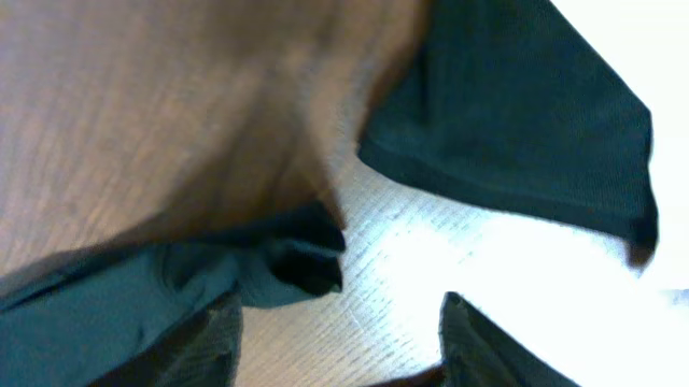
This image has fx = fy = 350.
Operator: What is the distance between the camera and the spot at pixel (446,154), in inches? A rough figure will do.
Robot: 6 in.
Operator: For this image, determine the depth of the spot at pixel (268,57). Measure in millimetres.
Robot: 151 mm.
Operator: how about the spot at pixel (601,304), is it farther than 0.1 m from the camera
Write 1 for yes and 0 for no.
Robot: 1
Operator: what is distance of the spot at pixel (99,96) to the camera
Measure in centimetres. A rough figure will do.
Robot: 17 cm.
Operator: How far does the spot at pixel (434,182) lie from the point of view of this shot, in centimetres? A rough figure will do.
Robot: 15 cm.
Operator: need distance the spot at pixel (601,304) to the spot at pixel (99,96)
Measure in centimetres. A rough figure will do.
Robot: 26 cm.
